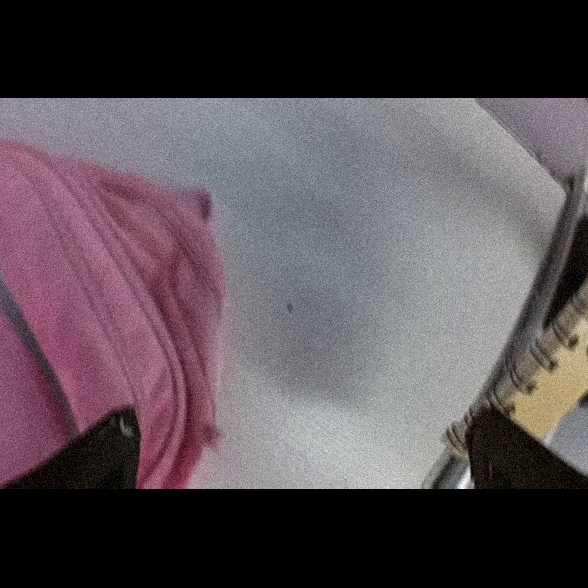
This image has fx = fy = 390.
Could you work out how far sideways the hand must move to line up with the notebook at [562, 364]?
right 10.4 centimetres
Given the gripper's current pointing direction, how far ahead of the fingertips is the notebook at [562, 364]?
3.3 centimetres
